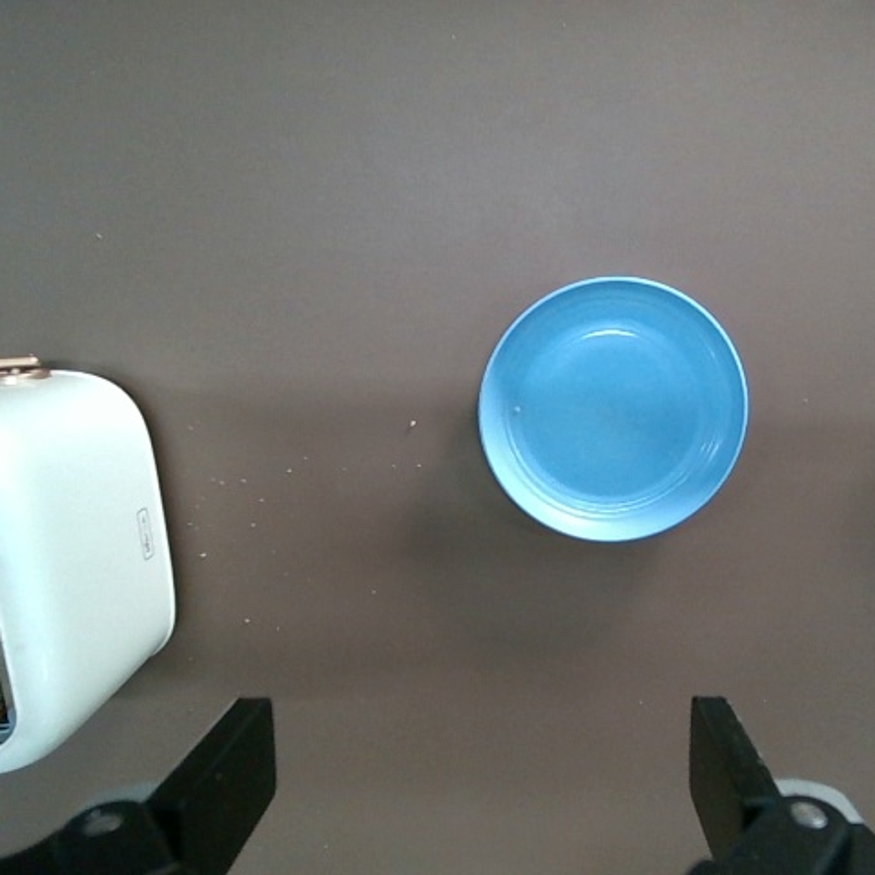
Suppose a camera move to centre the white toaster seen at (46,460) is too large. Which side of centre will the white toaster seen at (46,460) end up on, right or left?
Answer:
right
Taking the gripper as zero, is the white toaster seen at (46,460)'s sideways error toward the camera's left or right?
Answer:
left
